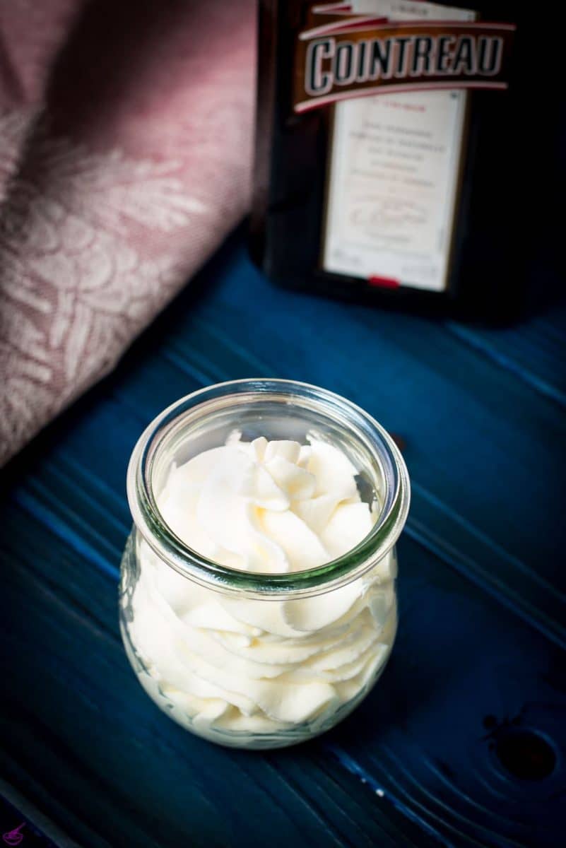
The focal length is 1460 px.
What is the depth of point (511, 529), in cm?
45.3
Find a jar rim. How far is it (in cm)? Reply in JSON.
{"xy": [254, 578], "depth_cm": 33.5}
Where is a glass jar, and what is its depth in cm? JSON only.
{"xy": [246, 615], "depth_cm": 34.7}
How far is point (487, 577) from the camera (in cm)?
44.0
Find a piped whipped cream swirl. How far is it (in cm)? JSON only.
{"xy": [261, 635], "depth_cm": 35.1}
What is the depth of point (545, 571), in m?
0.442
